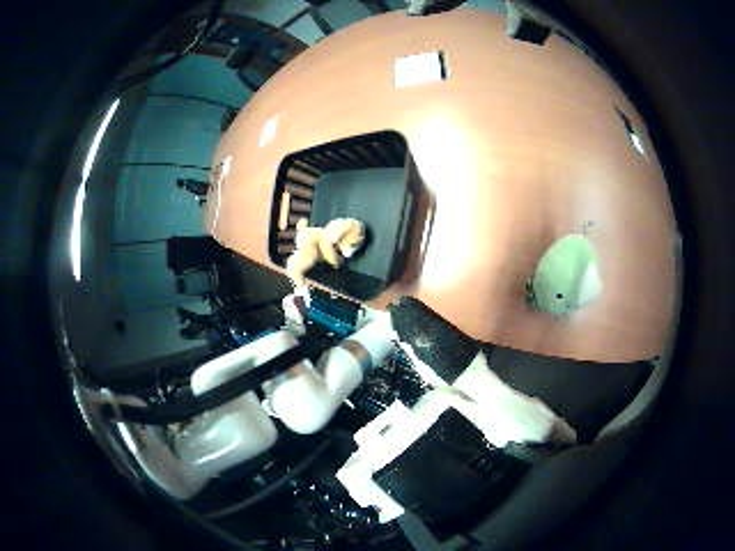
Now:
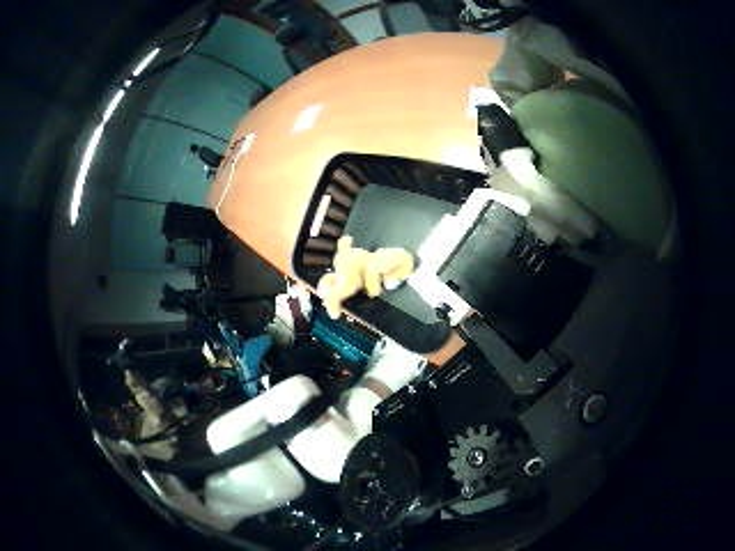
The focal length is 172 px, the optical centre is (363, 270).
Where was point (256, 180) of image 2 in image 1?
[238, 195]
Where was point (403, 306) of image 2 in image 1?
[366, 270]
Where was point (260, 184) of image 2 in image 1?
[243, 198]
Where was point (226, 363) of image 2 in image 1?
hidden
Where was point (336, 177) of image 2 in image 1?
[290, 175]
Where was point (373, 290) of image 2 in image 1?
[331, 258]
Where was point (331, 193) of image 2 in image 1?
[290, 190]
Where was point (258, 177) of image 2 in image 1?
[240, 193]
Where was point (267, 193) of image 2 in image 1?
[249, 205]
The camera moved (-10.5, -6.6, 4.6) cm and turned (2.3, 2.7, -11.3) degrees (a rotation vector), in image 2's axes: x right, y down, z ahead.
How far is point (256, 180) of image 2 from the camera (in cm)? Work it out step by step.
In image 1: (238, 195)
Lens distortion: too large to triangulate
Depth ≈ 84.5 cm
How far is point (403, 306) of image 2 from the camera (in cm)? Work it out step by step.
In image 1: (366, 270)
Lens distortion: small
Without the rotation = (366, 270) rotated by (-2.3, -2.7, 11.3) degrees = (357, 277)
Parallax in x = 357 − 403 = -46 px
Pixels from centre = 357 − 363 = -6 px
Depth = (focal length × move right − pixels from centre × move ahead) ÷ parallax = (172 × (-10.5) − (-6) × 4.6) ÷ (-46) = (-1806 − (-27.6)) ÷ (-46) = -1778.4 ÷ (-46) = 38.7 cm
